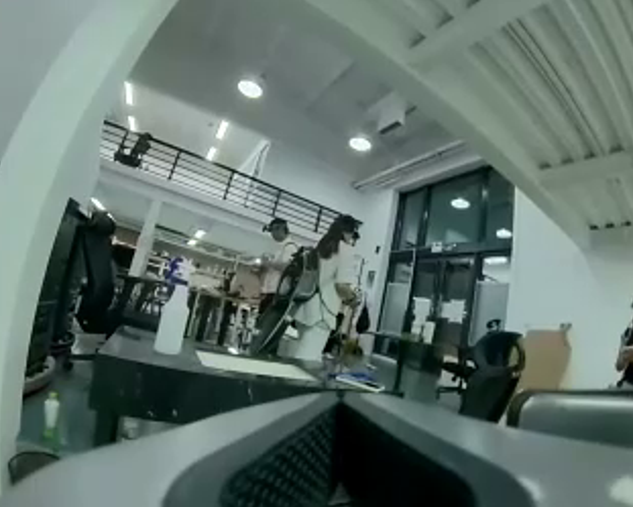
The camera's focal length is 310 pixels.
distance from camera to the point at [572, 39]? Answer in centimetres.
119.0

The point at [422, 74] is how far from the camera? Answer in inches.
66.4

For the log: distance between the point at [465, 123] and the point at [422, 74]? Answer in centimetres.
51.7

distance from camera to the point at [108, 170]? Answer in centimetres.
541.4

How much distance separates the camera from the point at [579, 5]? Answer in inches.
39.7

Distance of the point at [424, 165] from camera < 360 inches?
yes

